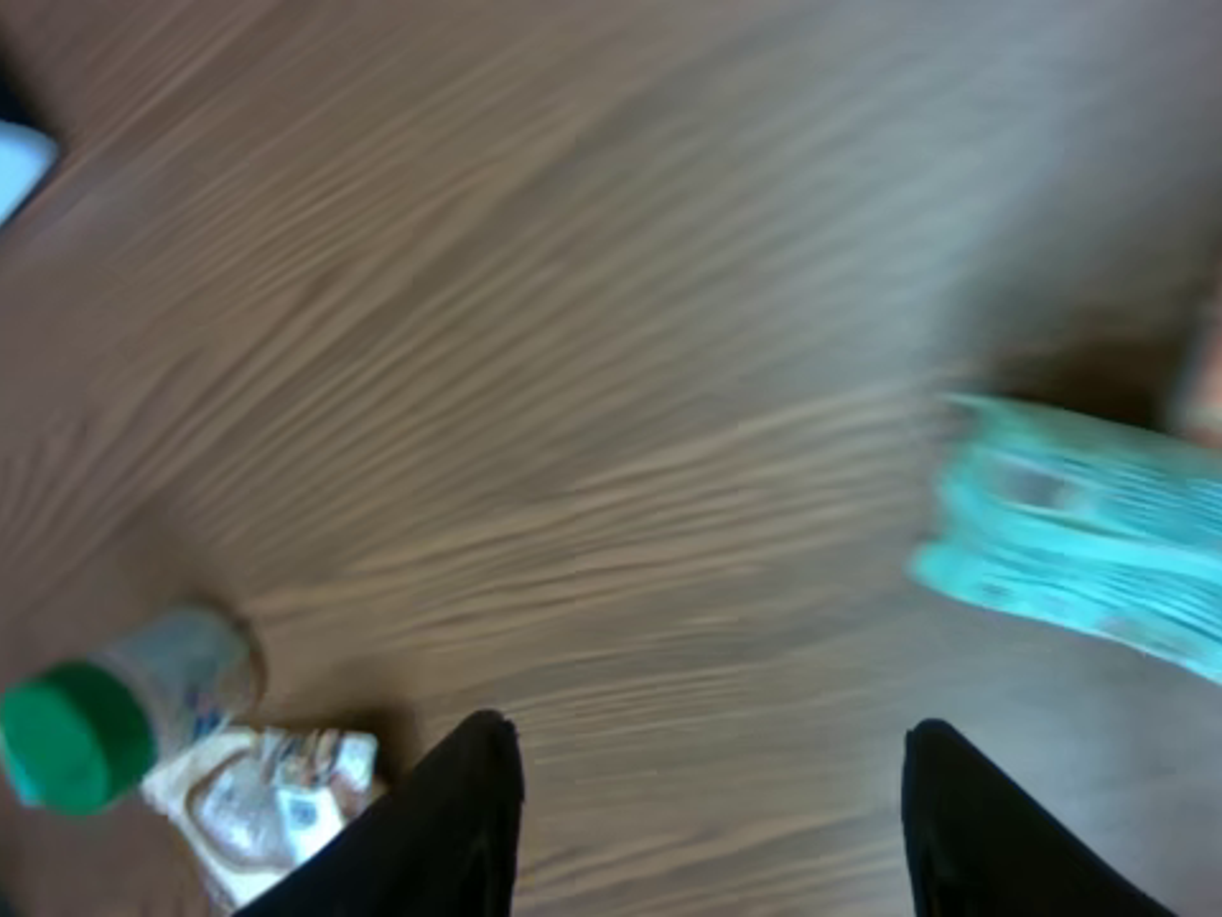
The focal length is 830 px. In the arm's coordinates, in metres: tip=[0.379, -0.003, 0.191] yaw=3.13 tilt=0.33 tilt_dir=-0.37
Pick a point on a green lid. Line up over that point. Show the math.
Green lid: at (72, 727)
Spot straight below the gripper: (916, 383)
Gap right in the image ≈ -0.335 m
Gap up in the image ≈ -0.158 m
Image right, in the arm's axes = (cos(yaw), sin(yaw)) = (cos(3.13), sin(3.13)) = (-1.000, 0.012)
Image up, in the arm's axes = (-sin(yaw), cos(yaw)) = (-0.012, -1.000)
Move = gap right × image right + gap up × image up = -0.335 × (-1.000, 0.012) + (-0.158) × (-0.012, -1.000) = (0.337, 0.154) m
Target = tip + move = (0.379, -0.003) + (0.337, 0.154) = (0.716, 0.151) m
Length of the move = √(0.337² + 0.154²) = 0.371 m
Lined up before the move (within 0.02 m)? 0.371 ≥ 0.02, so no
